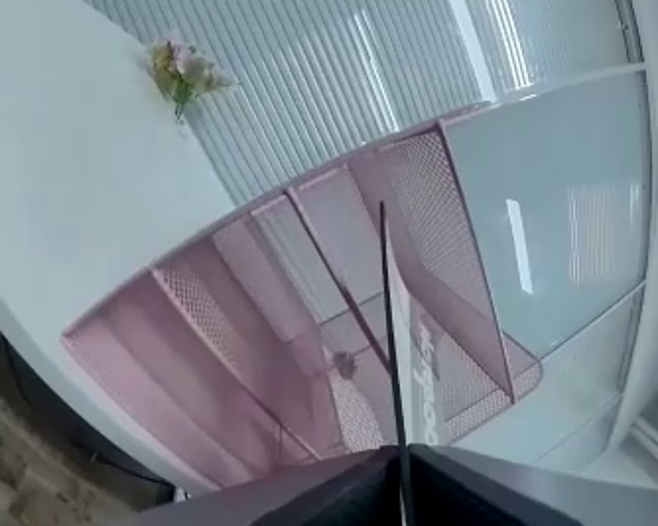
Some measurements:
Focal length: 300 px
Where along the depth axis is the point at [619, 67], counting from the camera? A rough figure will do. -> 0.65 m
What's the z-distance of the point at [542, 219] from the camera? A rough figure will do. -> 0.82 m
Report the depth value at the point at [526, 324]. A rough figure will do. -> 0.96 m
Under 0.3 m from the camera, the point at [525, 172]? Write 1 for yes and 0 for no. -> 0
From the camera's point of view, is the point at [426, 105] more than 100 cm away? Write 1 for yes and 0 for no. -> 0
